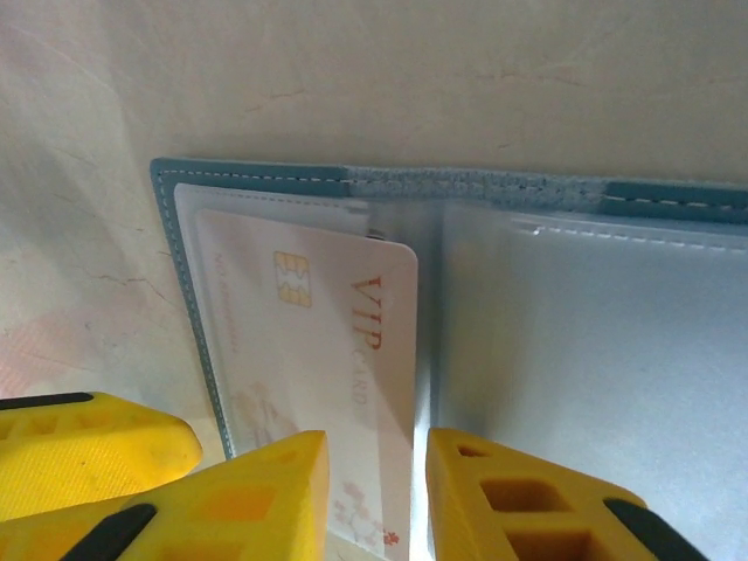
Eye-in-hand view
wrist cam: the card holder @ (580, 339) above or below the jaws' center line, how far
Up: 1.1 in.
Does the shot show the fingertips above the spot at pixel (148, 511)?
Yes.
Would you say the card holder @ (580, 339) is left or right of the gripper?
Right.
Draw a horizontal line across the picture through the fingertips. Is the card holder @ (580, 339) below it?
No.
